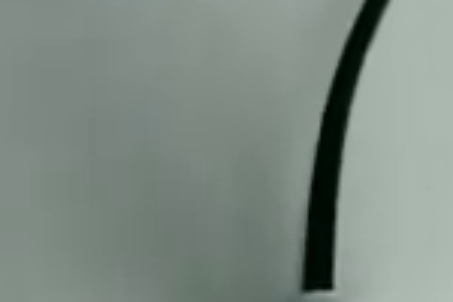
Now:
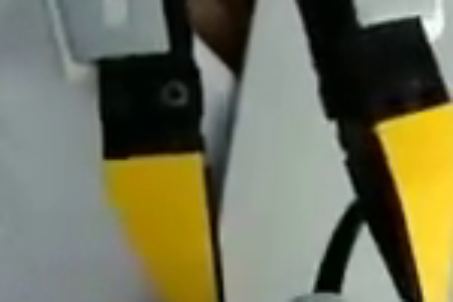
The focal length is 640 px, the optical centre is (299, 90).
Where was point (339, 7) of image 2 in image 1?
moved
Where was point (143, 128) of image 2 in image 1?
moved
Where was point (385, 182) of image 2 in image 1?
moved
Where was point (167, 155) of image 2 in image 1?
moved
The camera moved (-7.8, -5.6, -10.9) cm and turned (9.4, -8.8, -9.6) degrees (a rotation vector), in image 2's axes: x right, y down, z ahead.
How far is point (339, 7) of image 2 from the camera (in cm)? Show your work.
Same point in image 1: it moved, so can't triangulate
Estimated depth ≈ 14.4 cm
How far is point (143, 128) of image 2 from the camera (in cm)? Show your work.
Same point in image 1: it moved, so can't triangulate
Estimated depth ≈ 13.0 cm
